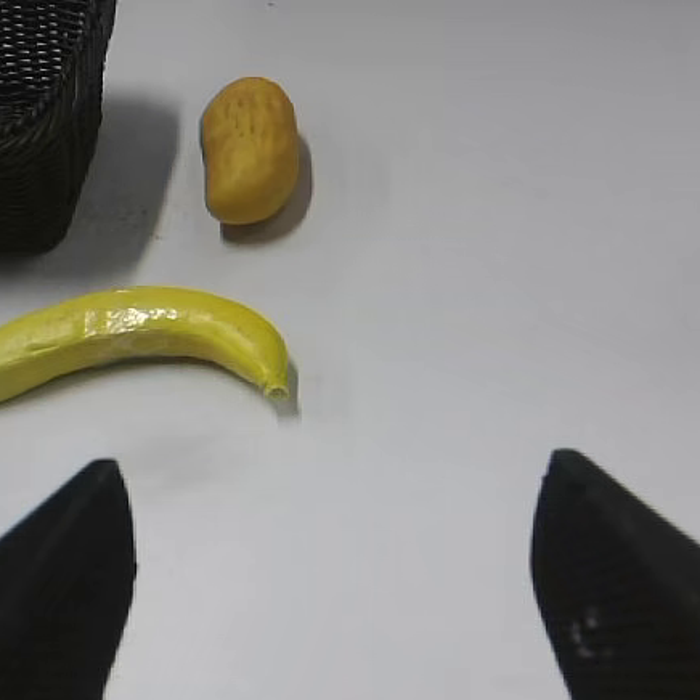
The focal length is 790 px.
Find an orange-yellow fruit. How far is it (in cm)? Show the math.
Location: (251, 150)
Edges: (203, 155), (301, 147)
Span in pixels = √((301 - 203)² + (155 - 147)²) = 98 px
True span ≈ 6.1 cm
Depth = focal length × true span / span in pixels = 790 × 6.1 / 98 = 49.2 cm
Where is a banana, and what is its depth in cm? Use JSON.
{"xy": [109, 341], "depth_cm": 41.3}
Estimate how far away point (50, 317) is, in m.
0.416
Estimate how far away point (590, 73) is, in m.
0.602
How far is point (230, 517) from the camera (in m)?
0.381
